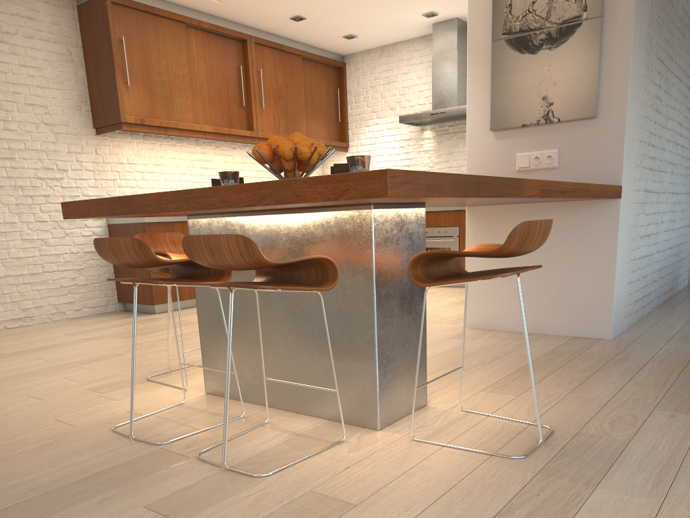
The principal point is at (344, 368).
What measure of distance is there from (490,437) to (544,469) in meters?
0.31

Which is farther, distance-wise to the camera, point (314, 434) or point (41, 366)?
point (41, 366)

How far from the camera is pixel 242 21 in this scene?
19.8ft

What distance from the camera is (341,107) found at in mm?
7604

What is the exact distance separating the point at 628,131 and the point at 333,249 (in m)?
2.27

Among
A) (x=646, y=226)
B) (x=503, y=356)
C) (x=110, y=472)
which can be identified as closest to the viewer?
(x=110, y=472)

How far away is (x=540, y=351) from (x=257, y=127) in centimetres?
446

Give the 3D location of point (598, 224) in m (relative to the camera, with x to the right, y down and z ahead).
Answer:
(1.54, -0.87, 3.56)

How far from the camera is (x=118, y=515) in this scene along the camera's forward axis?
1683 mm

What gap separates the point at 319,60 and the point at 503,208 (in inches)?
172

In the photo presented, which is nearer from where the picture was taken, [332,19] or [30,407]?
[30,407]

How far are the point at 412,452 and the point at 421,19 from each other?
5821 mm

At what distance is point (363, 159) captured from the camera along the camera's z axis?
2106 millimetres

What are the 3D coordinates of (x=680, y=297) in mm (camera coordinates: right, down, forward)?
(2966, -626, 5197)

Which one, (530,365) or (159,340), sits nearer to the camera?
(530,365)

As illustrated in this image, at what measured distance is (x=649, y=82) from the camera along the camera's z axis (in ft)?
12.1

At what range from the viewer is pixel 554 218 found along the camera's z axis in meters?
3.71

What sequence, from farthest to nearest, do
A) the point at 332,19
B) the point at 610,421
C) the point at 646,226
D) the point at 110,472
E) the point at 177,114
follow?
the point at 332,19 → the point at 177,114 → the point at 646,226 → the point at 610,421 → the point at 110,472

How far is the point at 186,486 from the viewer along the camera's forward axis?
6.07 ft

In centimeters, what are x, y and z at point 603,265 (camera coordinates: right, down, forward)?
(158, -63, 360)

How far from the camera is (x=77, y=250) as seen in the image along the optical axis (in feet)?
17.9

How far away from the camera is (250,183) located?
184 cm

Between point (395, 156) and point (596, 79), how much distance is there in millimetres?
4172
